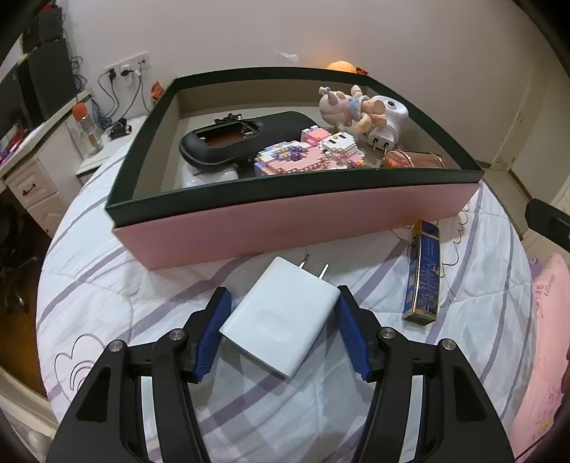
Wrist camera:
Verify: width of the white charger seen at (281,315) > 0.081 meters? Nope
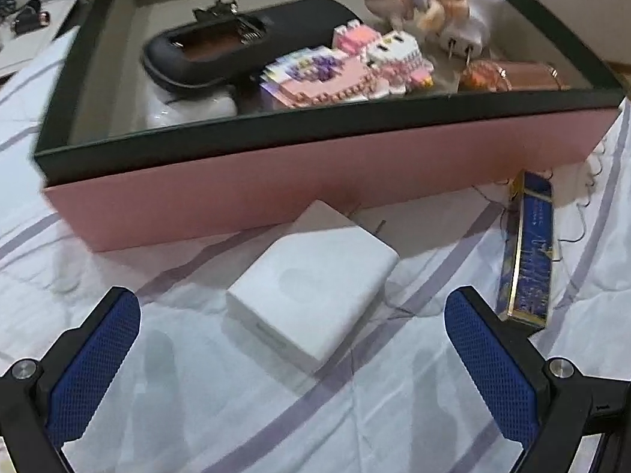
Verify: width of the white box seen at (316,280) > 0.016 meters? Yep
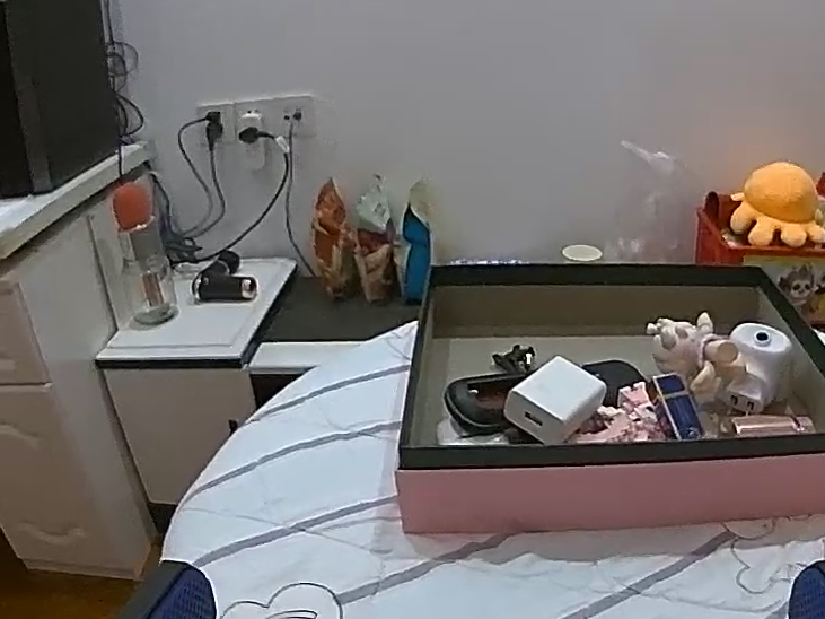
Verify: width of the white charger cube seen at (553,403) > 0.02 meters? Yep
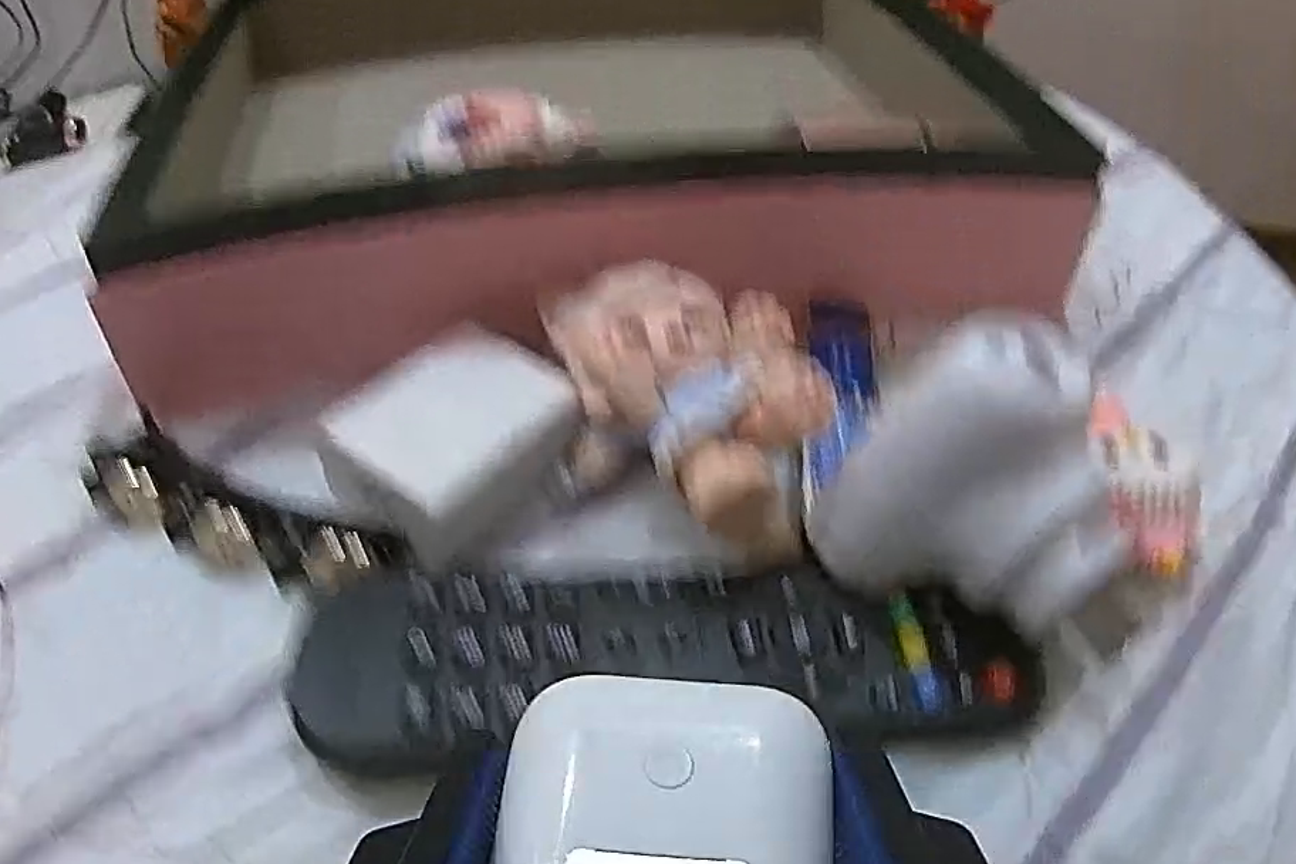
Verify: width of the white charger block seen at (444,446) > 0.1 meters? Nope
